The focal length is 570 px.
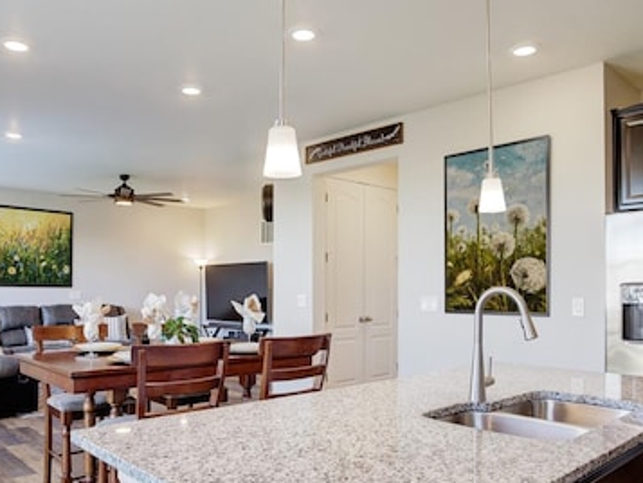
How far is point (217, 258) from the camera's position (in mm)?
9503

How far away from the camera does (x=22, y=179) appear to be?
712 cm

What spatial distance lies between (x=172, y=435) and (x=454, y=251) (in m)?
3.23

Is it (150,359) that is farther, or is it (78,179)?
(78,179)

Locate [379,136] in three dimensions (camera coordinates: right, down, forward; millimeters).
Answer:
(474, -864, 4871)

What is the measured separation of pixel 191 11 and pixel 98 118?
209 centimetres

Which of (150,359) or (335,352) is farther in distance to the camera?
(335,352)

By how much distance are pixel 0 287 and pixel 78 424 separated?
4.31 metres

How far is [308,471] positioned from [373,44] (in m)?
2.76

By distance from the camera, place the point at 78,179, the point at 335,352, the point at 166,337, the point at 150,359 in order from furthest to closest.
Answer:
the point at 78,179
the point at 335,352
the point at 166,337
the point at 150,359

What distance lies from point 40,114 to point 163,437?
13.1 feet

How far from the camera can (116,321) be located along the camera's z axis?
13.3ft

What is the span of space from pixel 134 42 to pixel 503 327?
2.99 meters

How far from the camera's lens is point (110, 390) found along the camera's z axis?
2801mm

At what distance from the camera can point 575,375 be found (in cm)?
247

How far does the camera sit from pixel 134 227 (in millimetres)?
8958

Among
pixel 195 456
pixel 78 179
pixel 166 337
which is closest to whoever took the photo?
pixel 195 456

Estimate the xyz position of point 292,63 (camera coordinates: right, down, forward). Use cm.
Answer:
(-18, -108, 362)

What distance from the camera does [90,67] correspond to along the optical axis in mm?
3621

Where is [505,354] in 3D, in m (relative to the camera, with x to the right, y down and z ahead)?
(1.28, 0.80, 3.96)

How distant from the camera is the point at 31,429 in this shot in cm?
472

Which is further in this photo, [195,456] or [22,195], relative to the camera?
[22,195]

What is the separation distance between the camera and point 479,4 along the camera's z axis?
116 inches
